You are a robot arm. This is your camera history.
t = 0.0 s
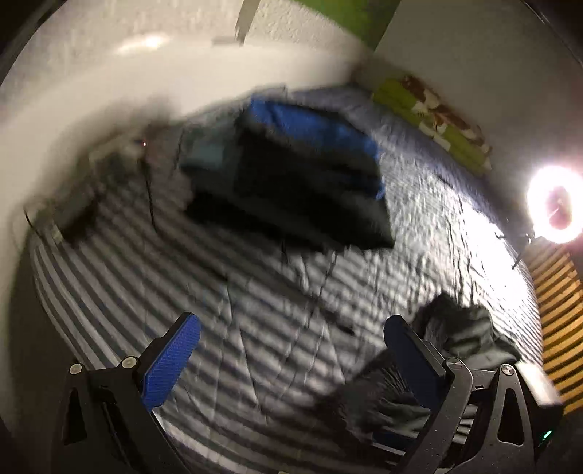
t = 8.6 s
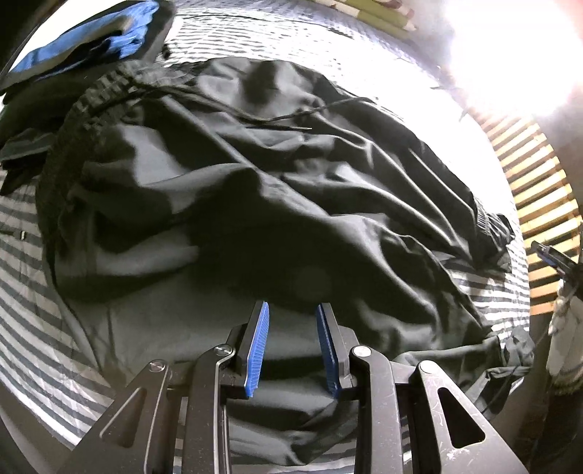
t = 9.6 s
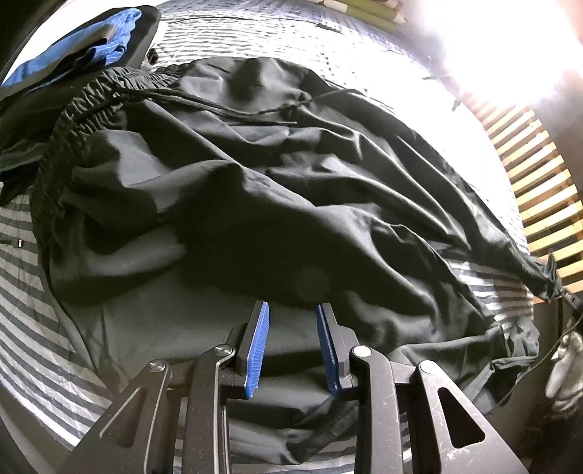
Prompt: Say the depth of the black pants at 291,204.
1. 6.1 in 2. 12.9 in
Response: 1.

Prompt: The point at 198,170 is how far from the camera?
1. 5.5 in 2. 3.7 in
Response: 1.

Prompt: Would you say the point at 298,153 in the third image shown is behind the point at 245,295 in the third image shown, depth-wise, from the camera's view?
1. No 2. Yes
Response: 2.

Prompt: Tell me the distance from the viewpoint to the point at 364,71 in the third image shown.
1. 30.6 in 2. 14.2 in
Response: 2.

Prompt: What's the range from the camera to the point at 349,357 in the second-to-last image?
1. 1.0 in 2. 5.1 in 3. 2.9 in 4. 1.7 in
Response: 3.

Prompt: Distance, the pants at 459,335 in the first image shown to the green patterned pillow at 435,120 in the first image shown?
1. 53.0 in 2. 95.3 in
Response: 1.

